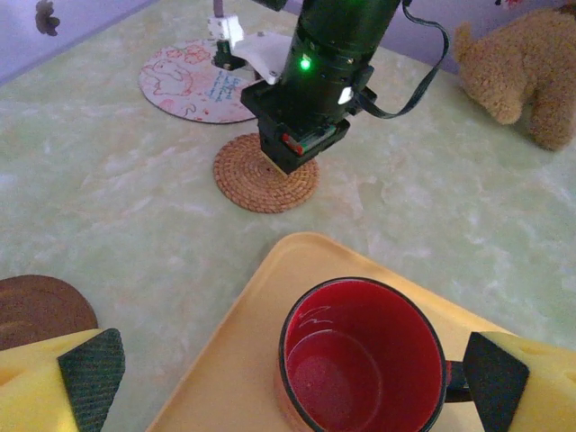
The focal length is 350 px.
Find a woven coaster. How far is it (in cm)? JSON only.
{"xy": [252, 184], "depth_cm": 34.4}
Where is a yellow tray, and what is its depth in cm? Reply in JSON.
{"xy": [238, 333], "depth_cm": 26.6}
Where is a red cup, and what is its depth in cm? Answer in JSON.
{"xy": [364, 361], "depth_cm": 25.7}
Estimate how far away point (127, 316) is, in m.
0.267
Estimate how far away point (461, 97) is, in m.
0.482
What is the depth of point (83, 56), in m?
0.442
